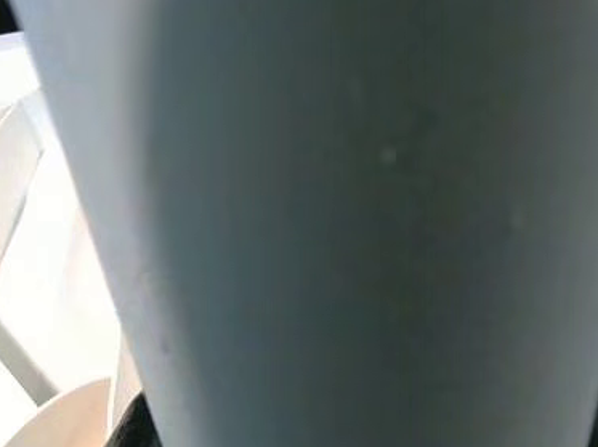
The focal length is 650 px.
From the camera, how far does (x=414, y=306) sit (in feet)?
0.16

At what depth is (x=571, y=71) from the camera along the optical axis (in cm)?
4.4

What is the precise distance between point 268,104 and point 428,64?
11mm

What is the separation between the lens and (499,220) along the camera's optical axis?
0.05m

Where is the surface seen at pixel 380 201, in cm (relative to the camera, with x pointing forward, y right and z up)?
(4.6, 0.6, 0.2)

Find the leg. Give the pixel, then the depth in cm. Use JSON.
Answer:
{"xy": [390, 209], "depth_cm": 4.7}

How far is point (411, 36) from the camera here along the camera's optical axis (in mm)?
42

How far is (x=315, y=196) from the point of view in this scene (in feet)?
0.15

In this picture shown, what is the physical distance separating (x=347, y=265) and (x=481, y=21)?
0.062ft

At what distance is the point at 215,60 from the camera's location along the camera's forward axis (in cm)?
4.4

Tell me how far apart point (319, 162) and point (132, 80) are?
1.4 centimetres

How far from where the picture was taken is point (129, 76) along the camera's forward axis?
0.05 m

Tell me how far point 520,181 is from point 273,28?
0.02 m

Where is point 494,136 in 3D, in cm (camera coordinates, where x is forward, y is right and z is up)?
(4.5, 1.3, 0.6)

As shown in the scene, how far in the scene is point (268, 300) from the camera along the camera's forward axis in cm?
5.1
